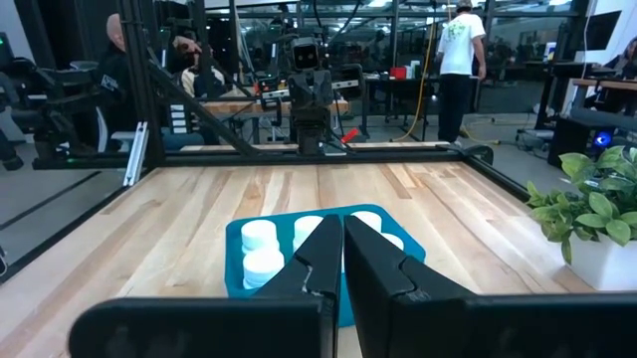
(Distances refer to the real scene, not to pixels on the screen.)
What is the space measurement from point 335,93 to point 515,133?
420.8 centimetres

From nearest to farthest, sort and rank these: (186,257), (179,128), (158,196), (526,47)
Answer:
(186,257) → (158,196) → (179,128) → (526,47)

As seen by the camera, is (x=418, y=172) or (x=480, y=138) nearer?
(x=418, y=172)

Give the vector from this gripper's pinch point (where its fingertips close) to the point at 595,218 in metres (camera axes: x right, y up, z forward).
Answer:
(0.256, -0.021, 0.197)

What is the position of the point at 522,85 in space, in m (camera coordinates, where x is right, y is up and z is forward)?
(2.752, 1.234, 4.294)

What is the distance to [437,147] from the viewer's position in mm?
830

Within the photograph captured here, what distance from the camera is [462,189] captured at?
61.8 cm

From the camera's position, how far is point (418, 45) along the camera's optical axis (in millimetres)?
3863

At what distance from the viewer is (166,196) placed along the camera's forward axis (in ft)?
1.978

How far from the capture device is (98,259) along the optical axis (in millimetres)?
414

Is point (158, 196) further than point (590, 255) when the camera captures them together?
Yes

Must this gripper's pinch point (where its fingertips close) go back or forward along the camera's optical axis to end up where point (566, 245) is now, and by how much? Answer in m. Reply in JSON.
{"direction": "forward", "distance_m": 0.223}

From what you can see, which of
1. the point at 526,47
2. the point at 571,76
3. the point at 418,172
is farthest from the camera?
the point at 526,47

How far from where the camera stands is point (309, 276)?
65 mm

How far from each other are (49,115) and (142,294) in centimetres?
60.2

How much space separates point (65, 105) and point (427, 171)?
827 mm

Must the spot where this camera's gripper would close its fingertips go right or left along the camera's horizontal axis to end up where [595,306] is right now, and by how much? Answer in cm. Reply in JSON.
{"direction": "right", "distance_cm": 2.0}

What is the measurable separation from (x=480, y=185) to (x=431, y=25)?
147.64 inches

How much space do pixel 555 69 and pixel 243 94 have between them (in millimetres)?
3400

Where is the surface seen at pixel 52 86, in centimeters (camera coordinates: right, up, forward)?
(-57.4, 19.8, 69.7)

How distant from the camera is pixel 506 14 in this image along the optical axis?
12.873 ft

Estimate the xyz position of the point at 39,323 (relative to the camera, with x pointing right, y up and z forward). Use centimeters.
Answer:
(-27.1, -14.3, 31.4)

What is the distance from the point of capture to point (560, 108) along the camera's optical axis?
11.998 feet

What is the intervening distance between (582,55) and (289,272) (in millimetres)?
4604

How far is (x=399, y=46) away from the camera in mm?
3903

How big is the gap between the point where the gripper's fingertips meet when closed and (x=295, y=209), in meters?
0.442

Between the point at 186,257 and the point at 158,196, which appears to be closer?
the point at 186,257
